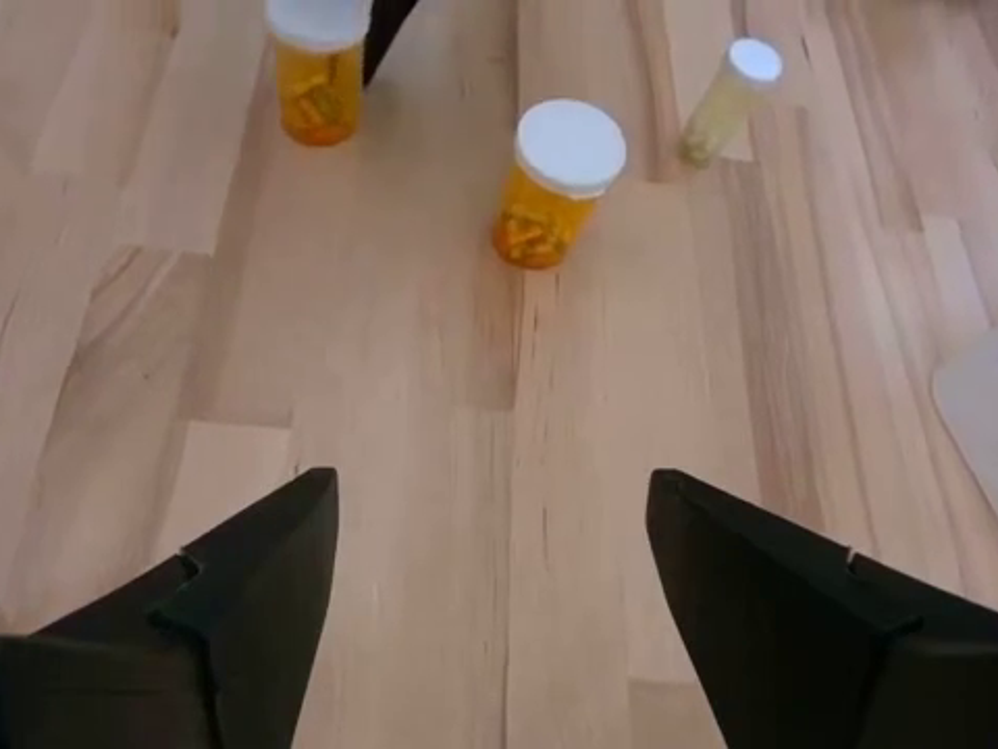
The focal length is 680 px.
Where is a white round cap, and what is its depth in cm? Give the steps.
Pixel: (755, 59)
Edges: (732, 42), (779, 80)
Size in the image = √((779 - 732)² + (80 - 42)²) = 60 px
Physical size ≈ 2.9 cm
Distance from the camera = focal length · physical size / size in the image = 680 · 2.9 / 60 = 32.9 cm
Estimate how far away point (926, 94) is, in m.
0.420
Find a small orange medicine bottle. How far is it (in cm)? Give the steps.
Pixel: (570, 136)
Edges: (542, 267), (581, 103)
Size in the image = √((581 - 542)² + (267 - 103)²) = 169 px
Physical size ≈ 7.4 cm
Distance from the camera = focal length · physical size / size in the image = 680 · 7.4 / 169 = 29.8 cm
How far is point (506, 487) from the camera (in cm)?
27.8
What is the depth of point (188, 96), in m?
0.339
